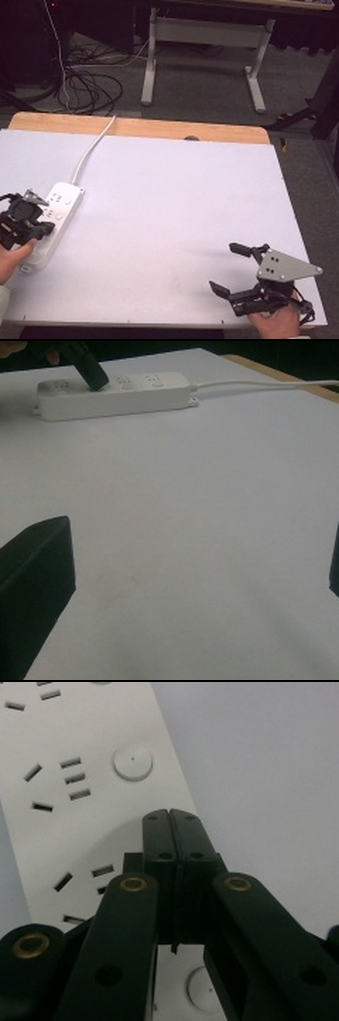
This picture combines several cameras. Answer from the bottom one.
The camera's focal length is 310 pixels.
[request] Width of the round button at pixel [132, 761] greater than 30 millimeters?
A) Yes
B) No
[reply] B
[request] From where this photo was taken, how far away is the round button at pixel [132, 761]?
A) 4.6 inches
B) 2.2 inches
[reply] A
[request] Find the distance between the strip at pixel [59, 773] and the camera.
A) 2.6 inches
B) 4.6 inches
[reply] B
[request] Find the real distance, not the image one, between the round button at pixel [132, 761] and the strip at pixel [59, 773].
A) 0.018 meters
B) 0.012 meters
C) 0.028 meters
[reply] C
